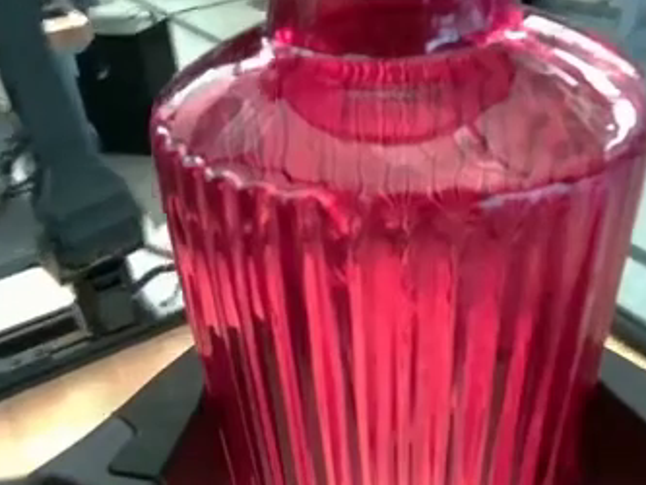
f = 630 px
Input: Distance to the point at <37, 377> exceeds distance to the point at <493, 158> by how much?
Output: 496 mm.
Input: quick q: the point at <313, 332> under 30 mm from the cam?
Output: No.
Input: What's the distance to the point at <383, 295> from the camera position?
Output: 62 mm.
Input: Range to the point at <586, 226>?
Output: 62 mm.
Input: Could you estimate how far the point at <282, 136> is from the camera?
Output: 64 mm.
Input: Any idea how far the point at <493, 158> is from the point at <282, 136>?
Output: 21 mm.
Input: The point at <383, 295> to the point at <37, 377>, how far?
Output: 569 mm.
Input: How far is the point at <313, 332> from the point at <482, 418>?
Output: 22 mm.
